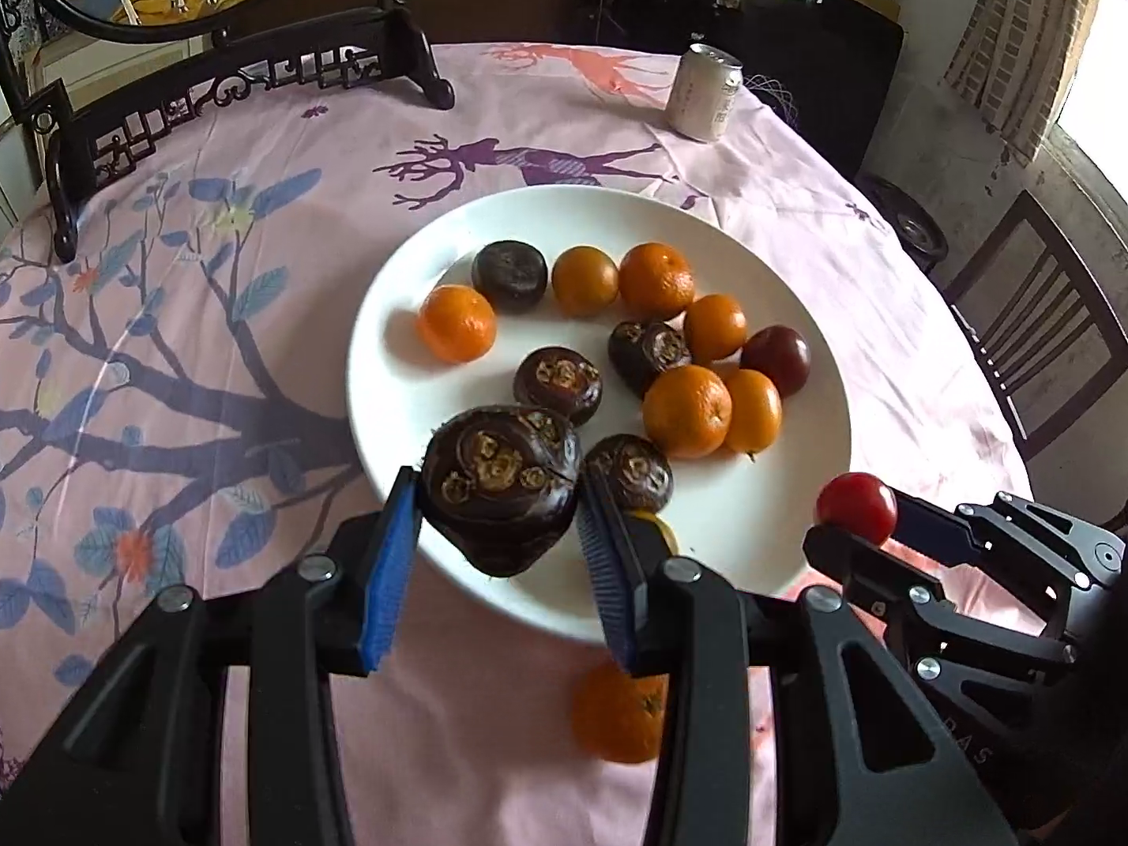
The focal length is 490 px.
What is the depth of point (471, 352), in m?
0.226
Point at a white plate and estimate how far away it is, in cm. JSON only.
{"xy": [735, 513], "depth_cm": 20.0}
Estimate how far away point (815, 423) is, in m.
0.215
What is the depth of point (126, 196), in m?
0.319
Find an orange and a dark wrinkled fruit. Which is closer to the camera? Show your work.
Orange: pixel (455, 317), depth ≈ 21.8 cm
Dark wrinkled fruit: pixel (498, 467), depth ≈ 11.0 cm
Compare the depths: 11.0 < 21.8
Closer to the camera: dark wrinkled fruit
